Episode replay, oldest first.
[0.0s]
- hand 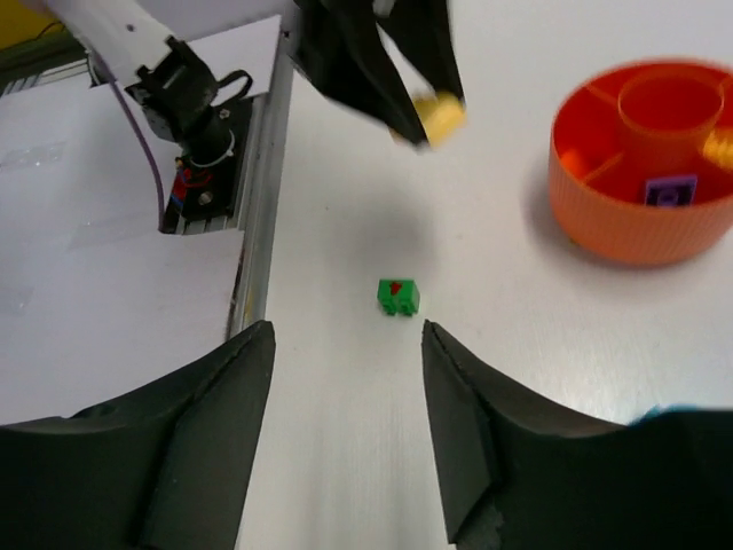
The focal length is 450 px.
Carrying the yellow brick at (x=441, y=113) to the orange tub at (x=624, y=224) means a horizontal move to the right in the frame.
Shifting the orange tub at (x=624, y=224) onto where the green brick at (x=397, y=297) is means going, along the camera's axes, 157 millimeters left, 55 millimeters down and 75 millimeters forward.
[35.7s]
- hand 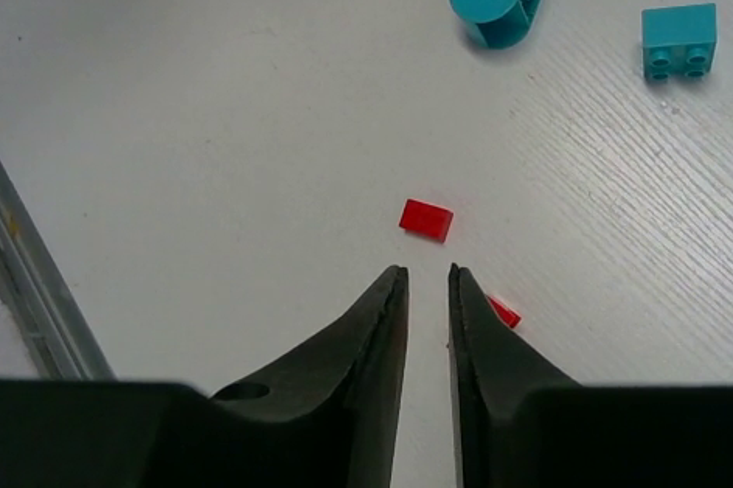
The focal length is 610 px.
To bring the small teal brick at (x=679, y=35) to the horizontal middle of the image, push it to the left.
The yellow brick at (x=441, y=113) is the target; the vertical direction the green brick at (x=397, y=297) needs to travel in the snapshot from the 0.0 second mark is up.
